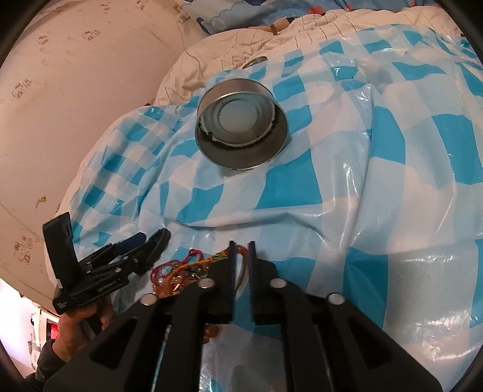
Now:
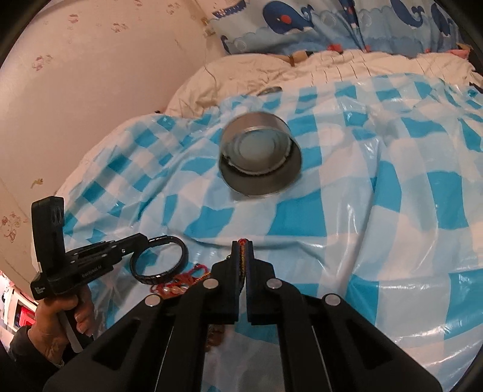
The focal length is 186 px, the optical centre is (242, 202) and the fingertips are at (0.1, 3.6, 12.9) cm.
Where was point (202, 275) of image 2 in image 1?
[197, 262]
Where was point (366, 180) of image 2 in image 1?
[361, 133]
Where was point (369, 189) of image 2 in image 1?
[366, 143]
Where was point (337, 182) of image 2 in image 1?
[328, 139]
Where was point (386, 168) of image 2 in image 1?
[382, 114]
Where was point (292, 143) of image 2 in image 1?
[275, 106]
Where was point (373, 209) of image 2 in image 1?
[371, 162]
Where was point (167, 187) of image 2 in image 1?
[160, 176]
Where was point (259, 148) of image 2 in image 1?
[241, 118]
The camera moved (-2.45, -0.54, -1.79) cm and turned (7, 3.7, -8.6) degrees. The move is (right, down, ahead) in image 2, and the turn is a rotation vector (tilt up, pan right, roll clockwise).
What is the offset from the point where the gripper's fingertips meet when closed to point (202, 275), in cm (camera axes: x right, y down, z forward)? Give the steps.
Match in image 1: (197, 262)
Lens distortion: small
With the camera's turn undone = (197, 262) rotated by (-7, -3.7, 8.6) degrees = (171, 281)
Shift in x = 171 - 202 = -31 px
Pixels from centre = 171 - 242 = -71 px
Depth = (focal length * move right - pixels from centre * move ahead) / shift = (186 * (-2.45) - (-71) * (-1.79)) / (-31) = (-455.7 - 127.09) / (-31) = -582.79 / (-31) = 18.8 cm
Right of the camera ≈ -4.4 cm
Down from the camera ≈ 8.0 cm
Offset = (right, down, depth) - fingertips = (-4.4, 8.0, 18.8) - (0.1, 3.6, 12.9) = (-4.5, 4.4, 5.9) cm
Between the fingers? no
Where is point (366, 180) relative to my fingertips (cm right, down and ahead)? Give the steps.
Match in image 1: (361, 133)
Lens distortion: noticeable, but triangulation still works here
With the camera's turn undone = (361, 133) rotated by (-7, -3.7, 8.6) degrees = (348, 176)
Shift in x = 348 - 366 = -18 px
Pixels from centre = 348 - 242 = 106 px
Depth = (focal length * move right - pixels from centre * move ahead) / shift = (186 * (-2.45) - 106 * (-1.79)) / (-18) = (-455.7 - (-189.74)) / (-18) = -265.96 / (-18) = 14.8 cm
Right of the camera ≈ 11.8 cm
Down from the camera ≈ -2.1 cm
Offset = (right, down, depth) - fingertips = (11.8, -2.1, 14.8) - (0.1, 3.6, 12.9) = (11.7, -5.7, 1.9) cm
Between the fingers? no
